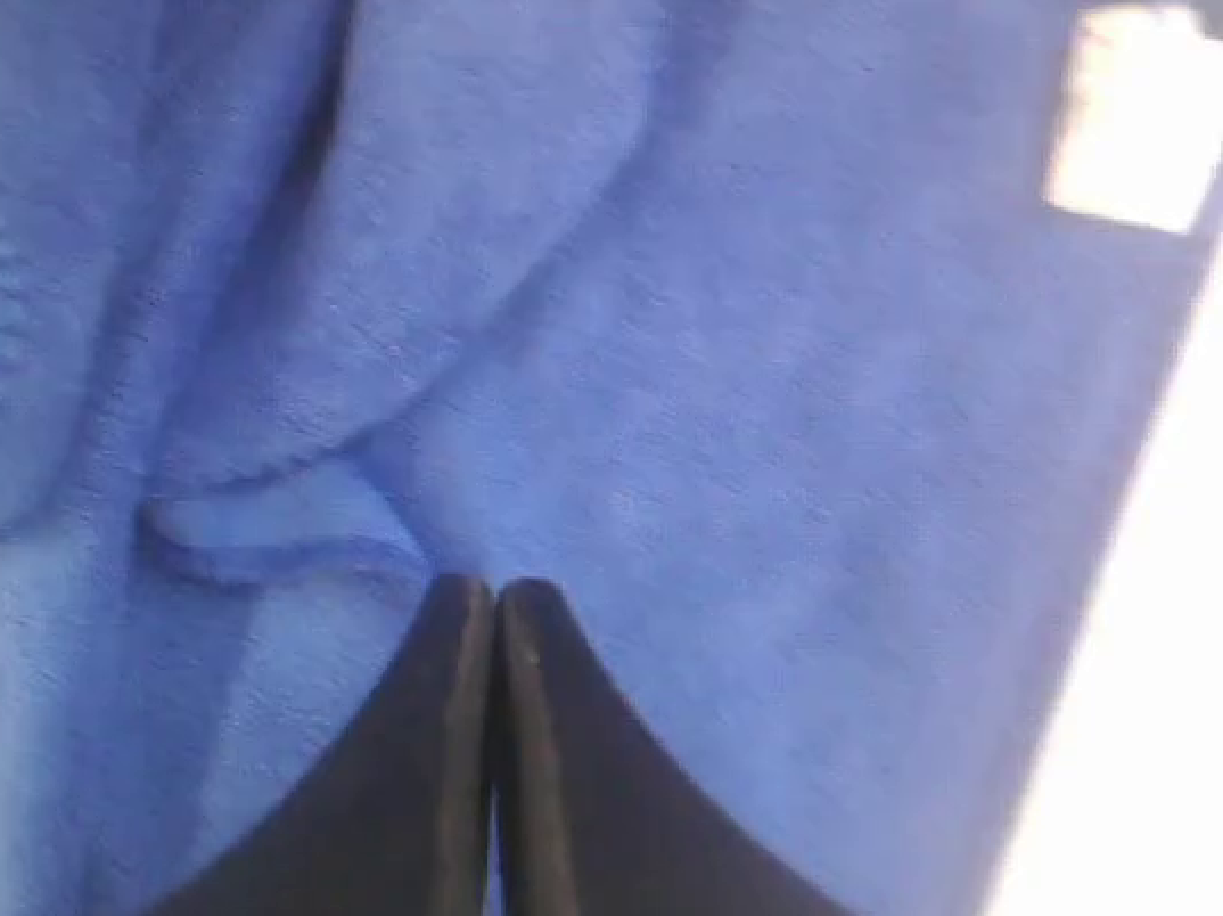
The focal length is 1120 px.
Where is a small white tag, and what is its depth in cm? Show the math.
Pixel: (1133, 121)
Endpoints: (1123, 220), (1166, 5)
Size in the image = √((1166 − 1123)² + (220 − 5)²) = 219 px
True size ≈ 2.8 cm
Depth = focal length × true size / size in the image = 1120 × 2.8 / 219 = 14.3 cm
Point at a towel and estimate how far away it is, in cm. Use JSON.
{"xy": [791, 461], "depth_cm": 16.2}
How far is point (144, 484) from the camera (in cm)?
17.9
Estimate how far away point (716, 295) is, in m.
0.168
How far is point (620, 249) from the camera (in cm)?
17.4
